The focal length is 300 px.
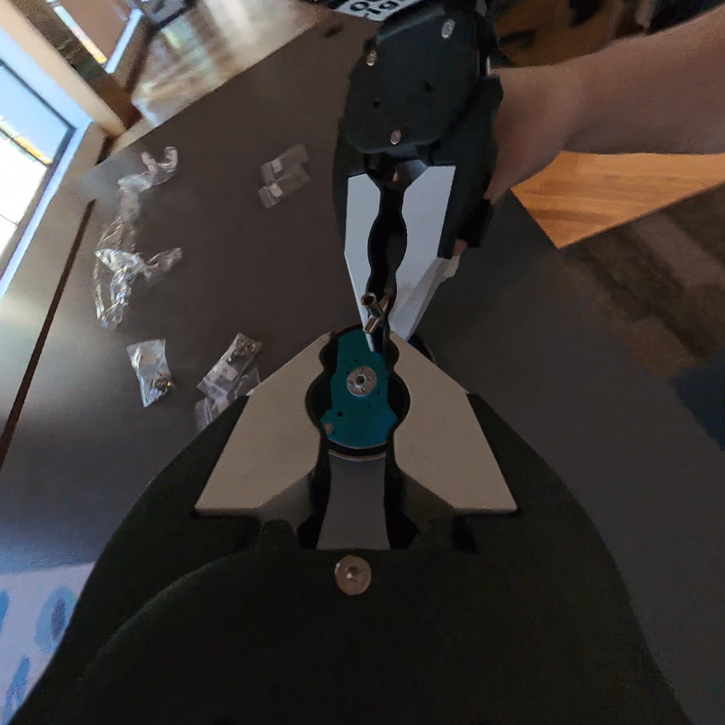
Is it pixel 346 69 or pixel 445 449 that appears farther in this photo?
pixel 346 69

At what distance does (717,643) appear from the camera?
0.121 meters

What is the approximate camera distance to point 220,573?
5.1cm

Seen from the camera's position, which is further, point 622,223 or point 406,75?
point 622,223

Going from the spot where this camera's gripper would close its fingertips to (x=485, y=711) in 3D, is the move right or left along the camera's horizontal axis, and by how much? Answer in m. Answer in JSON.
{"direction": "right", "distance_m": 0.016}

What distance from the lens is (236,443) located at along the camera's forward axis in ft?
0.259

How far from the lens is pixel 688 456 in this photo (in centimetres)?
14.7

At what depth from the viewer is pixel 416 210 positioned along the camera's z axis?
0.514 ft

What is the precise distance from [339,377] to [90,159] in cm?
611.6

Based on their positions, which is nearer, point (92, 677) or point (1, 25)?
point (92, 677)

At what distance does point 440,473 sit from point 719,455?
16.8cm

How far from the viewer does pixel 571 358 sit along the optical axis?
0.183 meters

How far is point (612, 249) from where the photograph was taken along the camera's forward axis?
1.392 metres

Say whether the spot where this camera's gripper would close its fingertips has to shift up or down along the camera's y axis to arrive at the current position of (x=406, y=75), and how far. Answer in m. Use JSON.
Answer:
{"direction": "up", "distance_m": 0.122}

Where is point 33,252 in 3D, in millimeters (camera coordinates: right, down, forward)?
(-623, -209, 576)

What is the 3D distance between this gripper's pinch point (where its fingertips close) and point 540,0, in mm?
3940

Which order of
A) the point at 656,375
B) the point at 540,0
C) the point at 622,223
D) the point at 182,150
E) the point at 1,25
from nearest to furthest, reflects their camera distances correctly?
the point at 656,375
the point at 182,150
the point at 622,223
the point at 540,0
the point at 1,25

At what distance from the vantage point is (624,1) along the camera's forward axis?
72.61 inches

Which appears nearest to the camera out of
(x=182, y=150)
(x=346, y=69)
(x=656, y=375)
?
(x=656, y=375)

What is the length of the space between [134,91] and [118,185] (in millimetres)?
6787

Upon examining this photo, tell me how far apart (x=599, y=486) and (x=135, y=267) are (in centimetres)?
47.6

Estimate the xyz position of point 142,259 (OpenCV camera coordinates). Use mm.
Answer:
(-272, -127, 376)

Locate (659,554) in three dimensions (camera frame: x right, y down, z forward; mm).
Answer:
(134, 87, 137)

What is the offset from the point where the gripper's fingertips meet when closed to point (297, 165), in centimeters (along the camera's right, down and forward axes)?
(-8.0, -23.0, 22.6)

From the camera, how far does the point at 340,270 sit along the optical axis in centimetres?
27.9

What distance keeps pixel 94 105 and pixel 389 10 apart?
6544 mm

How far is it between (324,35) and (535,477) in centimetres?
74.9
